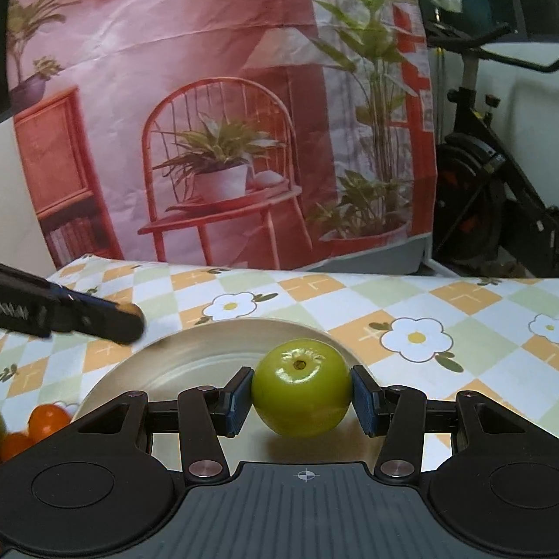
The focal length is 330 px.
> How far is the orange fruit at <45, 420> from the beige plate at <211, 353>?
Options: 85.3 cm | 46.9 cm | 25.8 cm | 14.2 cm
14.2 cm
